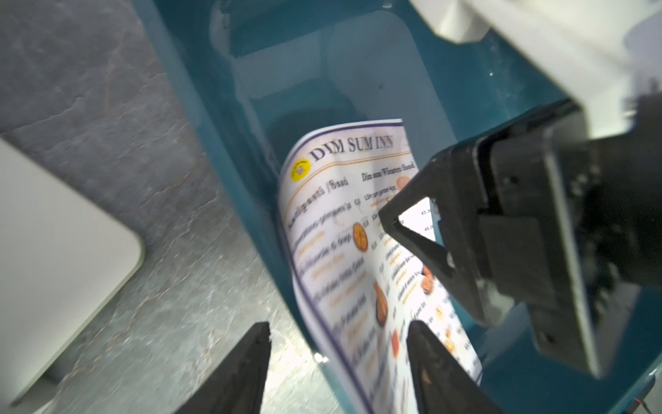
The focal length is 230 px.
How distant is the dark teal tray seen at <277, 69> from the gripper fingertips?
Around 16.5 centimeters to the dark teal tray seen at <277, 69>.

If the end effector travels 4.6 centimeters straight along where it's pointed, does it stop short of the menu seen at <366, 286>? Yes or no?
no

Gripper aimed at the menu seen at <366, 286>, within 3 centimeters? Yes or no?
yes

